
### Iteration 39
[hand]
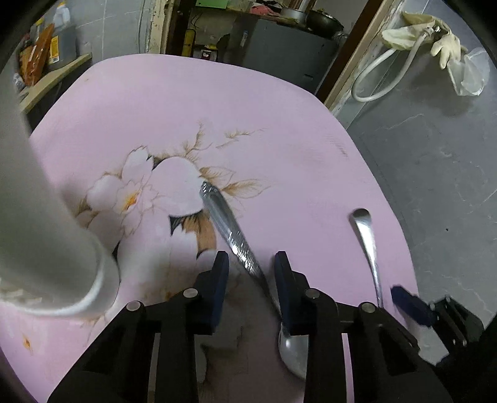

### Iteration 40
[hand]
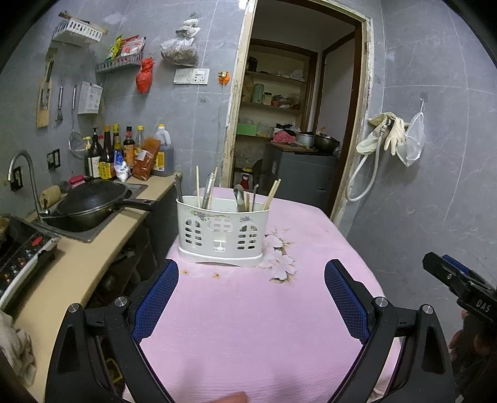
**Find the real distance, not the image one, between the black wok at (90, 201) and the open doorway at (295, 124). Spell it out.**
Two hundred twenty-two centimetres.

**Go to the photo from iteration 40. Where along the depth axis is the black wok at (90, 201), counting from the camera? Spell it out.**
Forty-six centimetres.

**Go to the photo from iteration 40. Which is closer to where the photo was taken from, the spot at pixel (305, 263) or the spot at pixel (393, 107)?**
The spot at pixel (305, 263).

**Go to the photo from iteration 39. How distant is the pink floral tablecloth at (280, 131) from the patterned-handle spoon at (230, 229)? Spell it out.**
Thirteen centimetres.

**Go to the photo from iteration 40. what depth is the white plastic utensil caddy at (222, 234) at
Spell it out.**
Thirty-six centimetres.

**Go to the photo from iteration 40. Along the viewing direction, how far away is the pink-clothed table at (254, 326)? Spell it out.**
Twenty-seven centimetres.

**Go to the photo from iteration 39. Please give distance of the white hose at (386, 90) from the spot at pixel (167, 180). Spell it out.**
Seventy-eight centimetres.

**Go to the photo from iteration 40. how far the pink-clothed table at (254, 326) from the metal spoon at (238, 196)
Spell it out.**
Twenty-six centimetres.

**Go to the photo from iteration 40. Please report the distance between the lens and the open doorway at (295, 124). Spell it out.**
Two hundred twelve centimetres.

